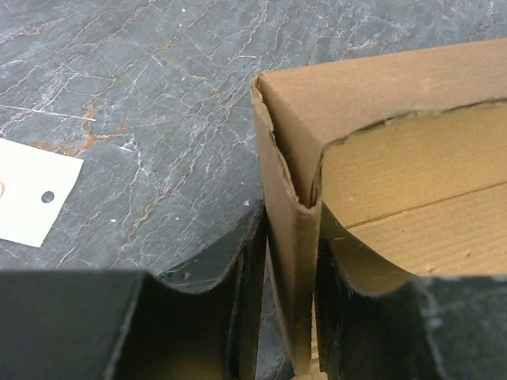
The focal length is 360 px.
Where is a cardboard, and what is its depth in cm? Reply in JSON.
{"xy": [438, 150], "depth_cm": 17.5}
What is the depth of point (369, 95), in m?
0.086
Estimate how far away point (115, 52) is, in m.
0.204
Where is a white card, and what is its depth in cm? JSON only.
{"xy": [36, 176], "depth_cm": 16.9}
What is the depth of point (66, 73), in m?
0.195
